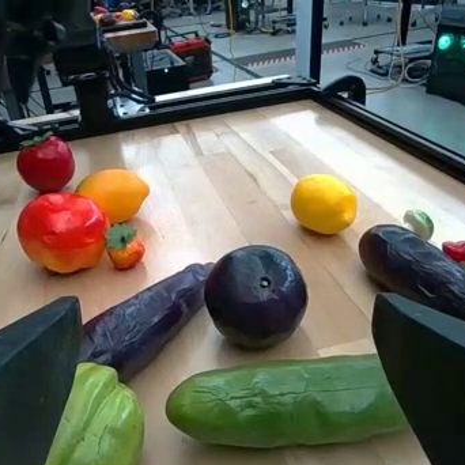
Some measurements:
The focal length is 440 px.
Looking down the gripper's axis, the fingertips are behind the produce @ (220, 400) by 0.086 m.
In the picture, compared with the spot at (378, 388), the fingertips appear higher.
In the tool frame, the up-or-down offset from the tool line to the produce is 0.097 m down.
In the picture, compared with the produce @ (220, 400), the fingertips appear higher.
